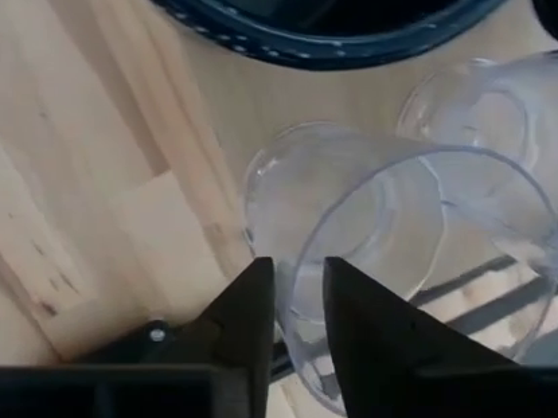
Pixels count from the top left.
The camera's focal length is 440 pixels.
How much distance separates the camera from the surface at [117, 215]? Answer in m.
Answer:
~0.304 m.
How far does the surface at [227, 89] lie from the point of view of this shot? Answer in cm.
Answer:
~30.0 cm.
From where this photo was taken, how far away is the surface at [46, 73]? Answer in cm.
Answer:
~27.0 cm.
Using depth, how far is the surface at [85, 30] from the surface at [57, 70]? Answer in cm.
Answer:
~3.1 cm.
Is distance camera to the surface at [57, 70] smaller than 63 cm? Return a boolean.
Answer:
True
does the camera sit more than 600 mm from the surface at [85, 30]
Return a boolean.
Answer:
False
